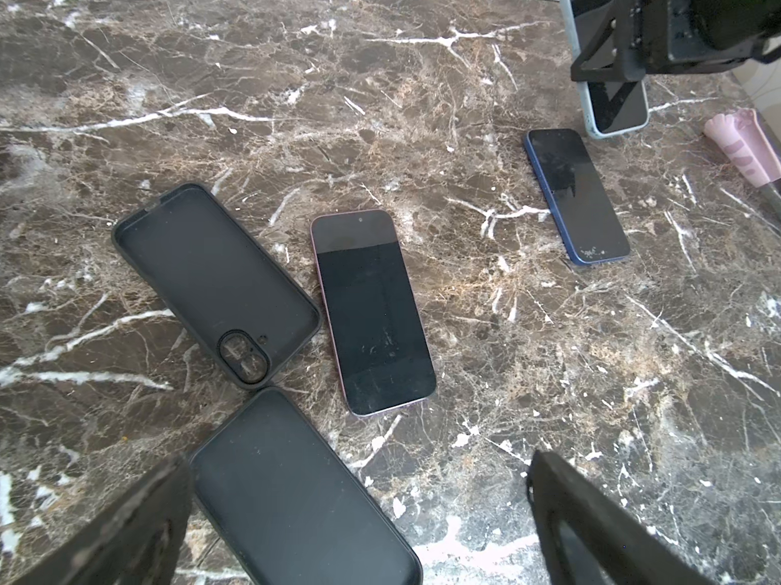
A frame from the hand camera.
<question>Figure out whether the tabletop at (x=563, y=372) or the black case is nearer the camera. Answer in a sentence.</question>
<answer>Of the tabletop and the black case, the one nearer the lens is the black case.</answer>
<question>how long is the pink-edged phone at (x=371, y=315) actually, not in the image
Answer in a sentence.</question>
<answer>Physically, the pink-edged phone at (x=371, y=315) is about 14.5 centimetres in length.</answer>
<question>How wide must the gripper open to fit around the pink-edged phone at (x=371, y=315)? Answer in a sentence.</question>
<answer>The real-world width of the pink-edged phone at (x=371, y=315) is close to 7.0 centimetres.</answer>
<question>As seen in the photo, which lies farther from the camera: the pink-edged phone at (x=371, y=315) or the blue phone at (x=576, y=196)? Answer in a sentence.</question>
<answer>Between the pink-edged phone at (x=371, y=315) and the blue phone at (x=576, y=196), the object deeper in the scene is the blue phone.</answer>
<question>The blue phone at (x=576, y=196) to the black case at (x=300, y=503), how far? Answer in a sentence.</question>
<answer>The actual distance between the blue phone at (x=576, y=196) and the black case is close to 36.0 centimetres.</answer>
